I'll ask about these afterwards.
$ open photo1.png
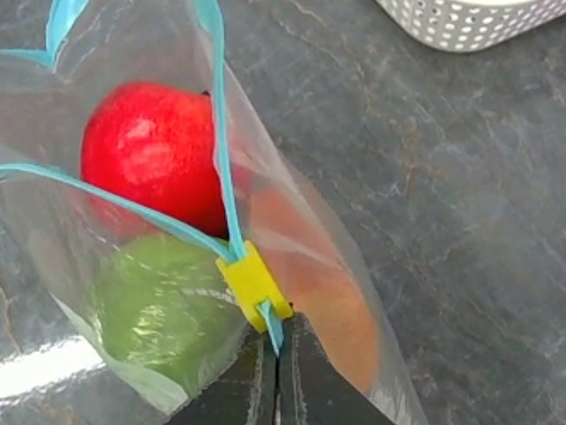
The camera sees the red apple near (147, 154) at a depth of 273 millimeters.
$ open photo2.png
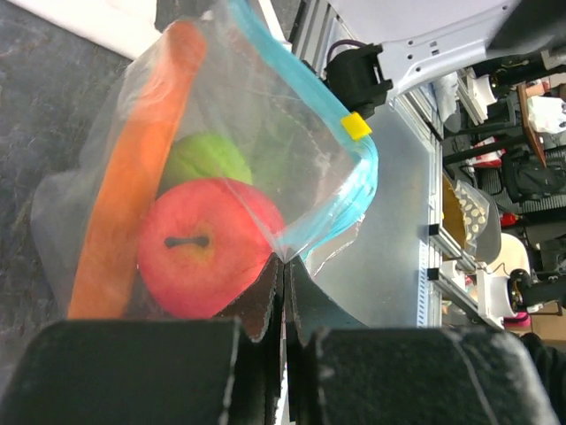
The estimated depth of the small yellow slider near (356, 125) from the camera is 155 millimeters.
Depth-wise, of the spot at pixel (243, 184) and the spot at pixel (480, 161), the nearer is the spot at pixel (243, 184).
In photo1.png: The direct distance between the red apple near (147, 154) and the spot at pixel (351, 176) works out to 211 millimeters.
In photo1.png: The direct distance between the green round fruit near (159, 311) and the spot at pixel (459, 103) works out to 319 millimeters.
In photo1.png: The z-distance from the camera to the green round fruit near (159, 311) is 241 millimeters.
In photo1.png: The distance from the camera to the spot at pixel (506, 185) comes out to 458 millimeters.
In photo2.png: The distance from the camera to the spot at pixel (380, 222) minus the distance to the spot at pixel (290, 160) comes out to 518 millimeters.
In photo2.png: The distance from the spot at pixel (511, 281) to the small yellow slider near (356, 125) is 962 millimeters.
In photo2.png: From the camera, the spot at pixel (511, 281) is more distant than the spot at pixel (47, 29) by 599 millimeters.
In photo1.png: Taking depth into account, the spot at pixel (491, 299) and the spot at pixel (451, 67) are 178 millimeters apart.
